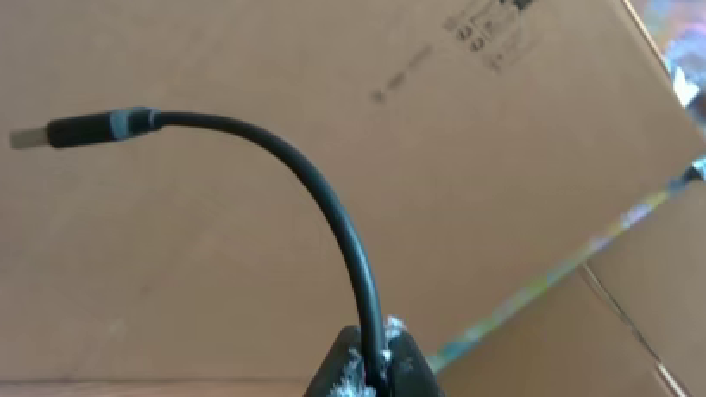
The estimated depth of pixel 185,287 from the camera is 66.9 centimetres.
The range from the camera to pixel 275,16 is 43.7 centimetres.
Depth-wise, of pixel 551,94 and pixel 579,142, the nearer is pixel 551,94.
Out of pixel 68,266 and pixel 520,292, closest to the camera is pixel 68,266.
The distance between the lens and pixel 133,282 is 62.6 centimetres.
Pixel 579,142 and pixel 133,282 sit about 57.7 centimetres from each other.
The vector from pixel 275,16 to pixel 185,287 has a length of 36.3 centimetres.
